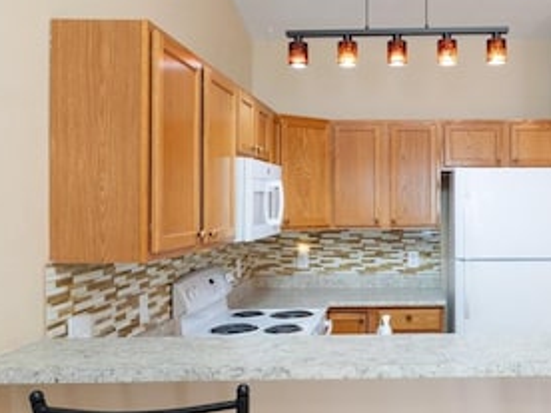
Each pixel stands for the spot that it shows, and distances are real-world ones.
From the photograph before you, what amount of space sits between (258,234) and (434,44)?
2.20m

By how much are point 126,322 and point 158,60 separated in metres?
1.18

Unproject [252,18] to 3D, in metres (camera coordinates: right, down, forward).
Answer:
(-0.13, -1.37, 4.32)

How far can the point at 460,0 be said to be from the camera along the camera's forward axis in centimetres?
376

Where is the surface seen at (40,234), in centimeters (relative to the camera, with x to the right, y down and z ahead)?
(-69, 8, 199)

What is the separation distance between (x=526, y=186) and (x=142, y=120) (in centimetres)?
248

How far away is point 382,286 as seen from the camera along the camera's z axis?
4425 millimetres

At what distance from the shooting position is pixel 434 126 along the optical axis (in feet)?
13.3

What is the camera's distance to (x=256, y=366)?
1442 mm

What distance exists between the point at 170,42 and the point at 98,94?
0.30 metres

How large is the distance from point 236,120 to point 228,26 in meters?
1.38

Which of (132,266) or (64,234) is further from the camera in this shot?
(132,266)

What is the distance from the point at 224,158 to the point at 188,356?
1247mm

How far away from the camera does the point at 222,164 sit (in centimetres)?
263

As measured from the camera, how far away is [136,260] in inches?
76.5

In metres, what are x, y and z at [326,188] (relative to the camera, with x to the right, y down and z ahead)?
(0.39, -0.13, 4.15)

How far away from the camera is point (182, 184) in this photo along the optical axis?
218cm

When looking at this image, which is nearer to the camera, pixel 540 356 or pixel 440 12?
pixel 540 356

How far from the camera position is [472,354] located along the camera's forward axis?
1.42 m

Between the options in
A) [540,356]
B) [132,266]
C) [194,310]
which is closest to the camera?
[540,356]

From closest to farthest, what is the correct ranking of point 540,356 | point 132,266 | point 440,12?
point 540,356 < point 132,266 < point 440,12

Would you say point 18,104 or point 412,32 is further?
point 412,32

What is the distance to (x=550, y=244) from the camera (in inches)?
132
